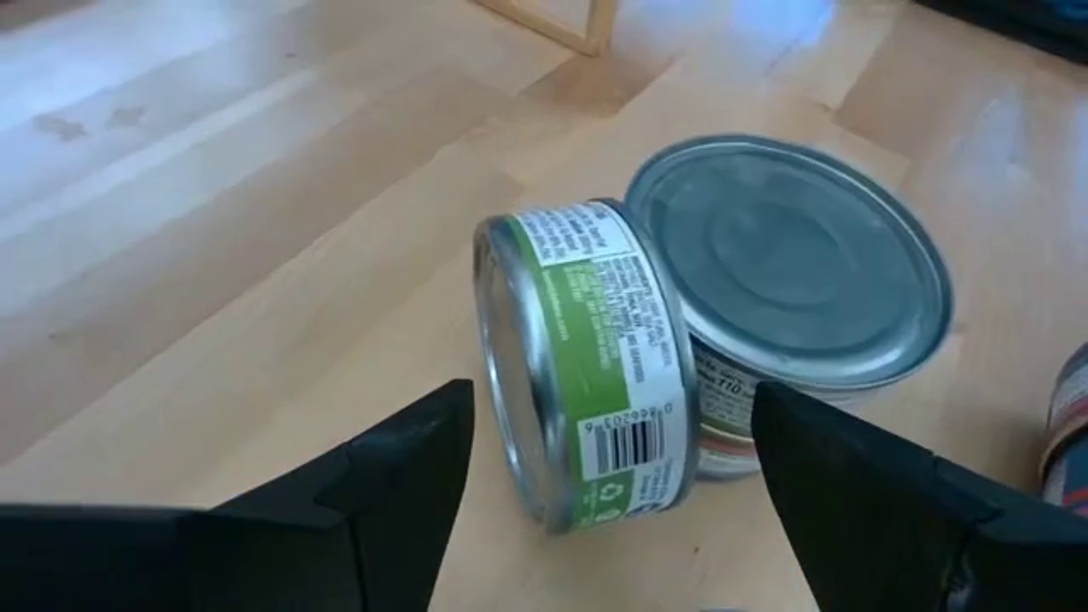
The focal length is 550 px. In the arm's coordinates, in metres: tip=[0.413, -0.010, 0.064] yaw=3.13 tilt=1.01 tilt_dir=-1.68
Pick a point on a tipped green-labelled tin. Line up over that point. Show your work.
Tipped green-labelled tin: pixel (578, 368)
Where the gripper would land: (599, 407)
Offset right in the image ≈ -0.005 m
Offset up in the image ≈ 0.006 m
Image right, in the arm's axes = (cos(yaw), sin(yaw)) = (cos(3.13), sin(3.13)) = (-1.000, 0.012)
Image up, in the arm's axes = (-sin(yaw), cos(yaw)) = (-0.012, -1.000)
Move = offset right × image right + offset up × image up = -0.005 × (-1.000, 0.012) + 0.006 × (-0.012, -1.000) = (0.005, -0.006) m
Target = tip + move = (0.413, -0.010) + (0.005, -0.006) = (0.418, -0.016) m
Distance to move = √(0.005² + (-0.006)²) = 0.008 m
Lined up before the move (within 0.02 m)? 0.008 < 0.02, so yes
